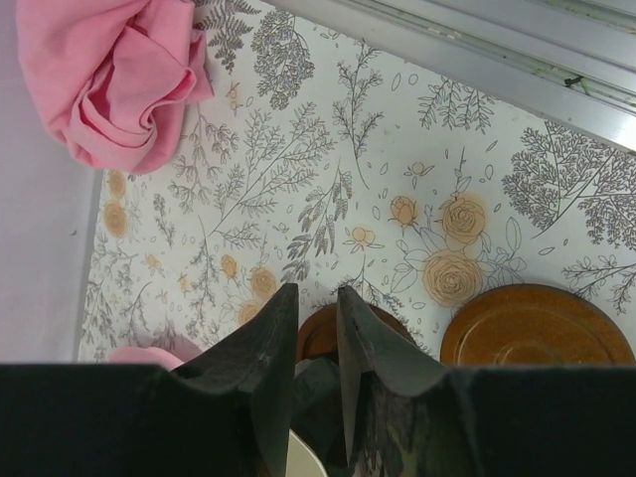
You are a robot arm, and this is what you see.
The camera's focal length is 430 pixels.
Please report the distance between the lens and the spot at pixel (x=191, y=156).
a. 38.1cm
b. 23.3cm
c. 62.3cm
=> a. 38.1cm
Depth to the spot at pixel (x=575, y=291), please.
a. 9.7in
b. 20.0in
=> a. 9.7in
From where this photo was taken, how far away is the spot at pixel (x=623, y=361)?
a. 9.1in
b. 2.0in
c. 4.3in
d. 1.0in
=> a. 9.1in
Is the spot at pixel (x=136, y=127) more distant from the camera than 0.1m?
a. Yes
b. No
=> a. Yes
